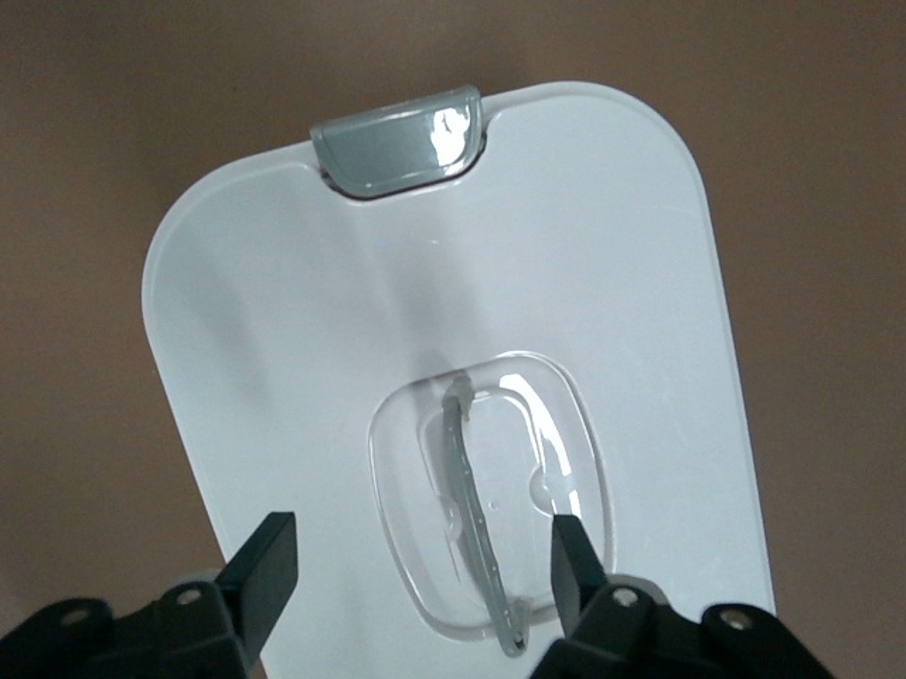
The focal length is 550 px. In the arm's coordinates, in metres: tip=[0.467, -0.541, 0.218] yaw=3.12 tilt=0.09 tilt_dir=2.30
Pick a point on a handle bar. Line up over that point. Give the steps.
Handle bar: pixel (473, 525)
Spot straight below the gripper: (423, 469)
Error right in the picture ~ 0.020 m
Error up in the picture ~ -0.023 m
Picture right, in the arm's axes = (cos(yaw), sin(yaw)) = (cos(3.12), sin(3.12)) = (-1.000, 0.022)
Picture up, in the arm's axes = (-sin(yaw), cos(yaw)) = (-0.022, -1.000)
Move = error right * picture right + error up * picture up = 0.020 * (-1.000, 0.022) + (-0.023) * (-0.022, -1.000) = (-0.019, 0.023) m
Target = tip + move = (0.467, -0.541) + (-0.019, 0.023) = (0.448, -0.518) m
Distance to move = sqrt((-0.019)**2 + 0.023**2) = 0.030 m
Already lined up (within 0.02 m)? 0.030 >= 0.02, so no
